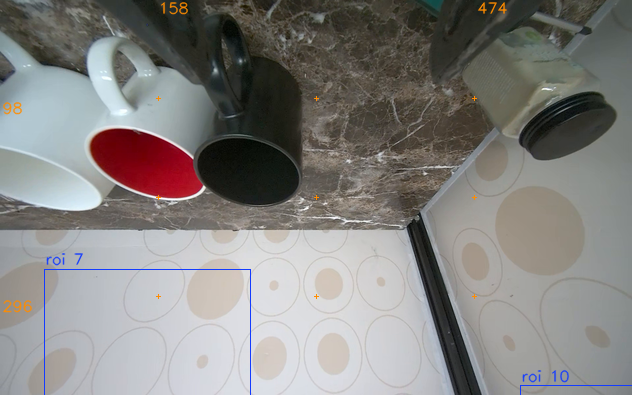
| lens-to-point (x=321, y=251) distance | 48.8 cm |
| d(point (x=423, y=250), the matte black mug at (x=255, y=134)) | 45.1 cm |
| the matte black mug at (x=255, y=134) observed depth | 14.7 cm |
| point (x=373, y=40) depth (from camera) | 19.0 cm |
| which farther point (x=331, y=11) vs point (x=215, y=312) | Point (x=215, y=312) |
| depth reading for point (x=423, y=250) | 47.8 cm |
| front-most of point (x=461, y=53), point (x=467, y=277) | Point (x=461, y=53) |
